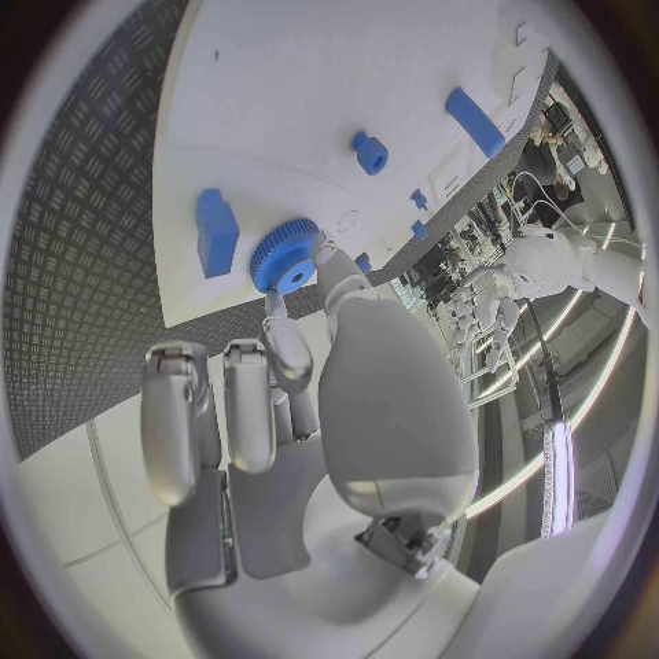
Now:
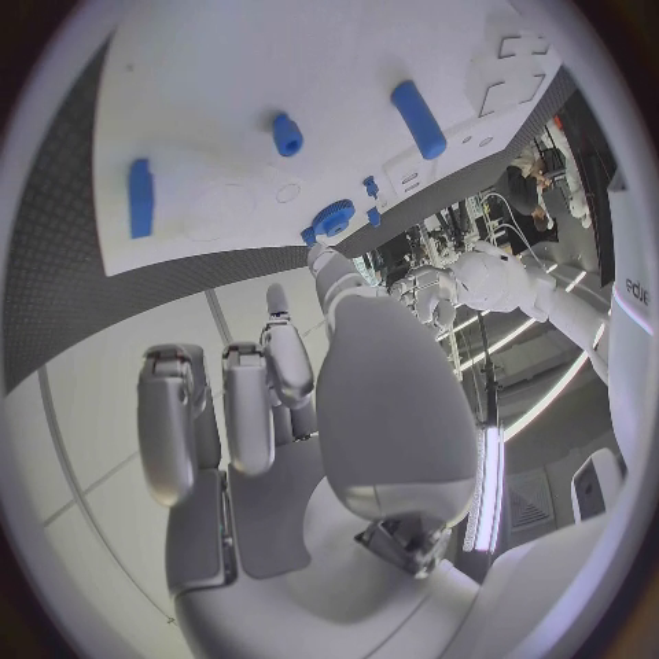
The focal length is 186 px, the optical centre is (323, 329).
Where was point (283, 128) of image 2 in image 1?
[369, 145]
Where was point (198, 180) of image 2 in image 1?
[268, 213]
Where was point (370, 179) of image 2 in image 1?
[417, 192]
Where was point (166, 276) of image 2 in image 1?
[225, 324]
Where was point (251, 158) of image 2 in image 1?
[321, 185]
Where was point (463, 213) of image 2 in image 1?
[493, 203]
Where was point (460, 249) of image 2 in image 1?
[498, 241]
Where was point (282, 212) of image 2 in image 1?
[340, 241]
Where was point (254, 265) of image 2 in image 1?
[308, 302]
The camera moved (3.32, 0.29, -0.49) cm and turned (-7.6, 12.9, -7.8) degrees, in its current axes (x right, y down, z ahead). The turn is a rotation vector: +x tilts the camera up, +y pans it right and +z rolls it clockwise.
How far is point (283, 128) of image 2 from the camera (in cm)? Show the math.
In image 1: (369, 145)
Lens distortion: too large to triangulate
Depth: about 6.5 cm
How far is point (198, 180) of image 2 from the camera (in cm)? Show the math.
In image 1: (268, 213)
Lens distortion: too large to triangulate
Depth: about 8.4 cm
